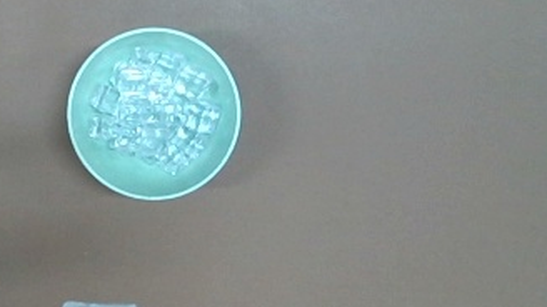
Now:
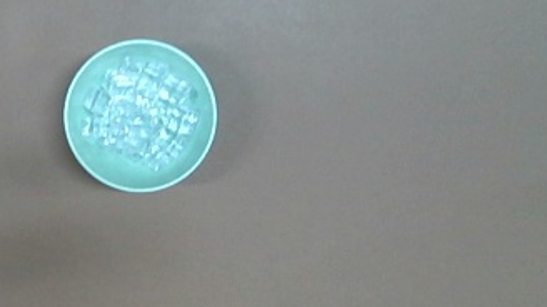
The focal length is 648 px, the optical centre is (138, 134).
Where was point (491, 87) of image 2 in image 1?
out of view
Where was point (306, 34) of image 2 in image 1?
[340, 15]
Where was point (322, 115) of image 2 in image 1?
[361, 108]
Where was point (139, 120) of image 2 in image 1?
[153, 119]
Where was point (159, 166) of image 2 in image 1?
[177, 169]
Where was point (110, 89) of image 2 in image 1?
[120, 84]
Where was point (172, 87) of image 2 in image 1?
[189, 80]
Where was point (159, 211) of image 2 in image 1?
[177, 218]
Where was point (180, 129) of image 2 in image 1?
[200, 127]
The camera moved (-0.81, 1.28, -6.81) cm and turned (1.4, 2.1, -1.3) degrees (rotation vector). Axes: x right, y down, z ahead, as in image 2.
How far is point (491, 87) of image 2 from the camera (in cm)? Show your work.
Same point in image 1: out of view, so can't triangulate
Depth by eye ≈ 62.3 cm
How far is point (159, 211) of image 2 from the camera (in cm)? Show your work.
Same point in image 1: (177, 218)
Lens distortion: small
Without the rotation = (177, 218) rotated by (-1.4, -2.1, 1.3) degrees = (151, 235)
Parallax in y = 235 − 211 = 24 px
Pixels from centre = 235 − 134 = 101 px
Depth = (focal length × move down − pixels from centre × move ahead) ÷ parallax = (648 × 1.28 − 101 × (-6.81)) ÷ 24 = (829.44 − (-687.81)) ÷ 24 = 1517.25 ÷ 24 = 63.2 cm
